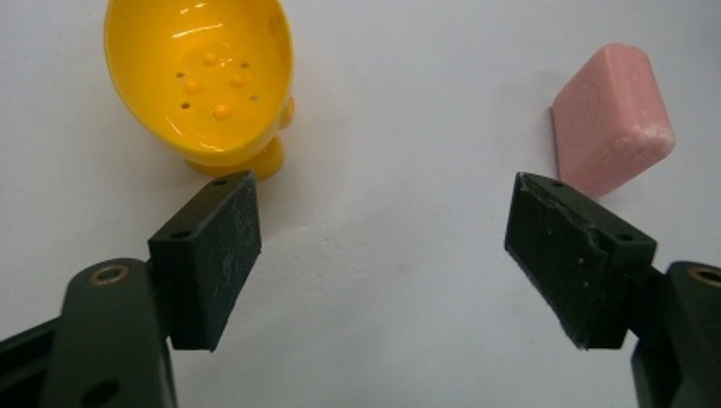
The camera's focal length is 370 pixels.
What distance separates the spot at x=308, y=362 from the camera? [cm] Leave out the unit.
14.8
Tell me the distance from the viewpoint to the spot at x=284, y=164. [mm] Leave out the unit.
194
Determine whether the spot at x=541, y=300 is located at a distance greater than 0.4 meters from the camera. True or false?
false
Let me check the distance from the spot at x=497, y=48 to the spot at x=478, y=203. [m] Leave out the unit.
0.143
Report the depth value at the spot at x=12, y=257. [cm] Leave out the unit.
14.9
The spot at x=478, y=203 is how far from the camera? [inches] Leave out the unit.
8.0
